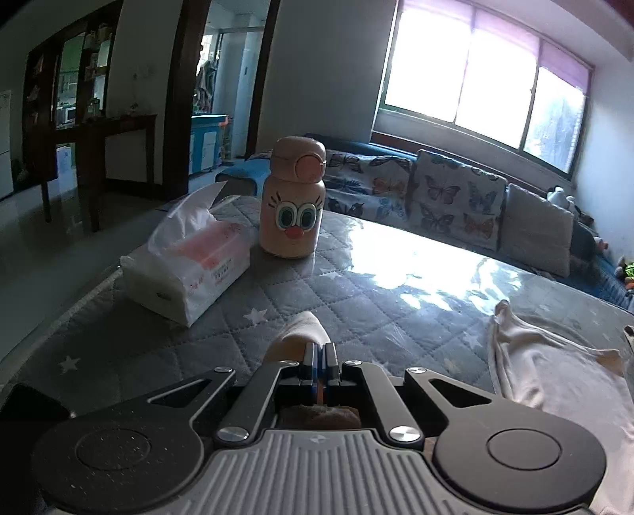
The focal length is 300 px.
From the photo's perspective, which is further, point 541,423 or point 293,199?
point 293,199

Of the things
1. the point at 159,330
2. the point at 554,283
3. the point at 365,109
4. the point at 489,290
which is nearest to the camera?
the point at 159,330

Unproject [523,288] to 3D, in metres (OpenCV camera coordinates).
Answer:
(0.377, 0.019, 0.454)

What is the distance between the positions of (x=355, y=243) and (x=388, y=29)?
183.5cm

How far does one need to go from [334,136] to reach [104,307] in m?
1.863

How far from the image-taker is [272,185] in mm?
347

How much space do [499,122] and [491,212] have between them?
1.290 meters

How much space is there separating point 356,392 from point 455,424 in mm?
41

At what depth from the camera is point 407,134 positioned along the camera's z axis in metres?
2.209

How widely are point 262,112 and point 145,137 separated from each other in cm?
110.9

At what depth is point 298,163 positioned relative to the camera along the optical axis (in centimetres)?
32.3

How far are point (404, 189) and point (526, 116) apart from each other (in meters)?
1.771

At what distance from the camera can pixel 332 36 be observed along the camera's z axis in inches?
57.29

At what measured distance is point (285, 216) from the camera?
35.3cm

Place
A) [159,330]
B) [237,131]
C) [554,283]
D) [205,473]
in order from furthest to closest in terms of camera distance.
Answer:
1. [237,131]
2. [554,283]
3. [159,330]
4. [205,473]

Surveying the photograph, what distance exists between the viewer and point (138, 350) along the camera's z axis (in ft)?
0.708

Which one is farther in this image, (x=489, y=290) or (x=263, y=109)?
(x=263, y=109)

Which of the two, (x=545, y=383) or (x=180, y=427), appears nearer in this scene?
(x=180, y=427)

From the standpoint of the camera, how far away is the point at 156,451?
5.0 centimetres

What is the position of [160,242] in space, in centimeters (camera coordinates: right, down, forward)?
(-14.1, -3.2, 23.3)

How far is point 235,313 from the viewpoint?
11.07 inches

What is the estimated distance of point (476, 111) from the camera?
6.845 feet

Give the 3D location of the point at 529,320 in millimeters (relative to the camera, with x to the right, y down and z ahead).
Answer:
(316, 64, 363)
